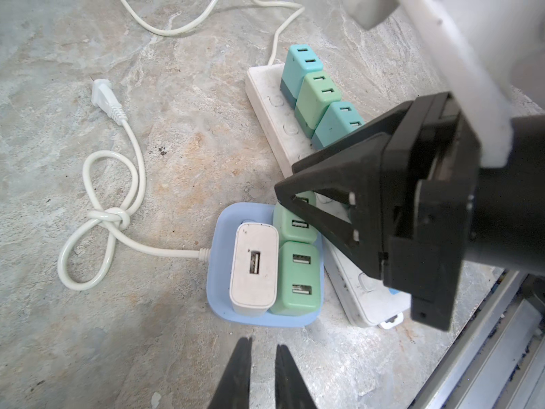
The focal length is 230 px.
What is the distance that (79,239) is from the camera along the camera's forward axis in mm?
195

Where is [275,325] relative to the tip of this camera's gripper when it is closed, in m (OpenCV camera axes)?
(0.006, 0.033, 0.079)

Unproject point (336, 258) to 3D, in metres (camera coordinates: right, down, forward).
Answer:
(0.055, 0.045, 0.200)

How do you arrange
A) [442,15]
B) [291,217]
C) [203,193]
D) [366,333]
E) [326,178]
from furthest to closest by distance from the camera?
[203,193], [366,333], [291,217], [326,178], [442,15]

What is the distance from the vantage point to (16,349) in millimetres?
155

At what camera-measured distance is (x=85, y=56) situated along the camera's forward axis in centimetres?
28.9

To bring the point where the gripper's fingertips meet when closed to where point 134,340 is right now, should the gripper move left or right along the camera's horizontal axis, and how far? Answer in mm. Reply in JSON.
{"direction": "left", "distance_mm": 104}

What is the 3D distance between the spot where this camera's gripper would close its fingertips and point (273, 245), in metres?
0.068

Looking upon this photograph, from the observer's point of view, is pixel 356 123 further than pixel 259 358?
Yes

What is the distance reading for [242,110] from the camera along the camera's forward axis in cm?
29.6

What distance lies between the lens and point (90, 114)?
0.253 m

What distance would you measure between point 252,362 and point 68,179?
23.5cm

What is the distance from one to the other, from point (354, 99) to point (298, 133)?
145mm

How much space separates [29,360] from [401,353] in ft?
0.974

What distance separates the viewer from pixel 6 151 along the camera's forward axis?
0.218 metres

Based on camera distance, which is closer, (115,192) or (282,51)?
(115,192)

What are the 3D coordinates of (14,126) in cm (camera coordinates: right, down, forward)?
(-27.1, -7.6, 23.1)

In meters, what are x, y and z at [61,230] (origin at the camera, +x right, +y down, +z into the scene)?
(-0.189, 0.022, 0.195)

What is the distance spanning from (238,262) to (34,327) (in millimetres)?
168

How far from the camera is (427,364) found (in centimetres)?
20.4

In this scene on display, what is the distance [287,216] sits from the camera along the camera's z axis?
17.3cm

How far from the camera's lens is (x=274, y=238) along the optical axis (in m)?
0.158

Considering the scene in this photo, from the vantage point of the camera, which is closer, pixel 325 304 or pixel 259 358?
pixel 259 358

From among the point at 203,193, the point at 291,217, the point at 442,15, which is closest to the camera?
the point at 442,15

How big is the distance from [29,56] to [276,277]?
15.37 inches

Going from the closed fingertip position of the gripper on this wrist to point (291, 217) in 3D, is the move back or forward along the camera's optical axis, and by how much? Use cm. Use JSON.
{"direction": "forward", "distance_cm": 8.0}

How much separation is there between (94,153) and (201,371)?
0.732ft
